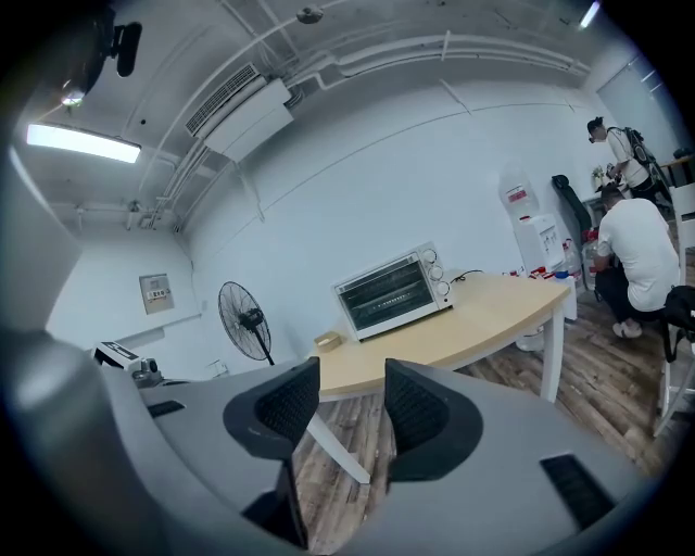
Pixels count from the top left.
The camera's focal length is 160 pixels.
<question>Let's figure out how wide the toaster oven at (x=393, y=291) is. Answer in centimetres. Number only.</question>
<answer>24.2</answer>
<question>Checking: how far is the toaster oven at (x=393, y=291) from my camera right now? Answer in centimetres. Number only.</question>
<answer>61.7</answer>
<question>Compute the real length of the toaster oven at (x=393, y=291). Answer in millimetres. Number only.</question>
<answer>398</answer>
